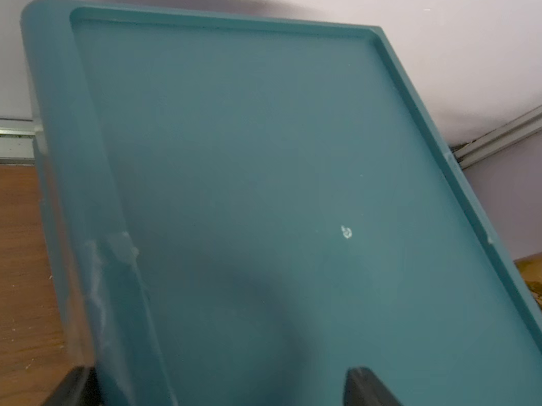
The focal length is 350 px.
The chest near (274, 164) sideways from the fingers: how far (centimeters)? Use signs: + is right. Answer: 1.7
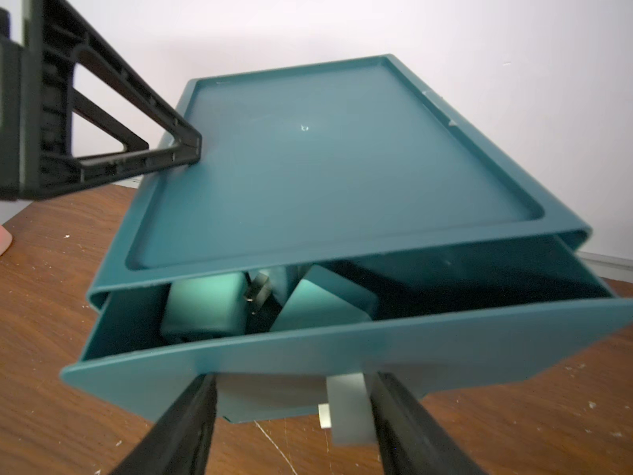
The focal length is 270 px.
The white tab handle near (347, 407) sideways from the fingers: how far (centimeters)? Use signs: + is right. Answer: 2.3
